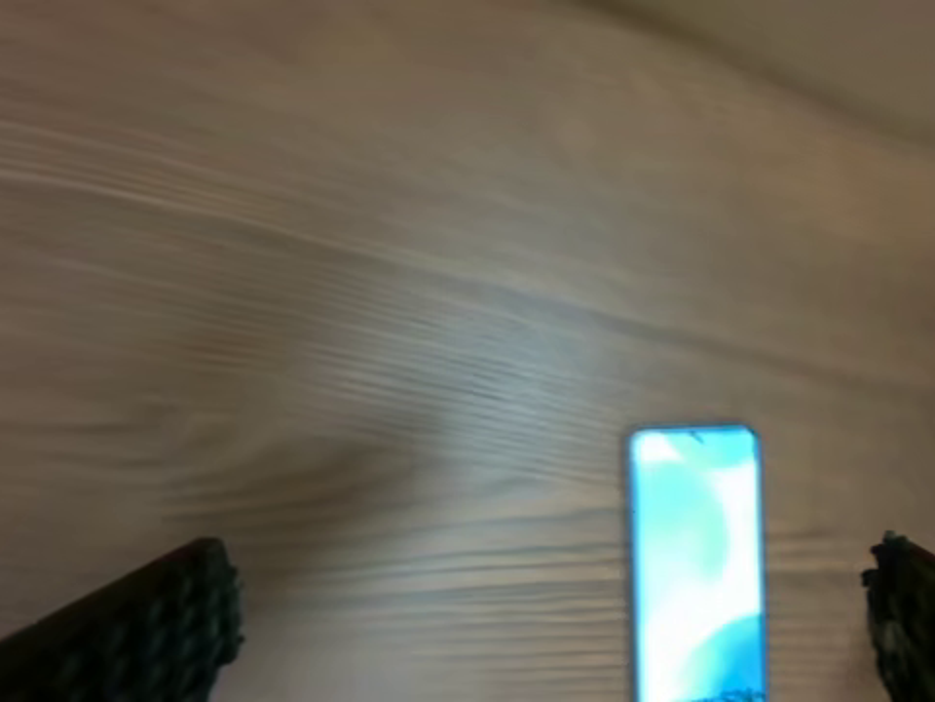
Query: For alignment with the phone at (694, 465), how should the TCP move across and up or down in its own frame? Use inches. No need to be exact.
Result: 3in to the right, then 5in down.
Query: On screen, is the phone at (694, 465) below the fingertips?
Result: No.
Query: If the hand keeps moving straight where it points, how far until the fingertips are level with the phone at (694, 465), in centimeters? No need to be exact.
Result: 21cm.
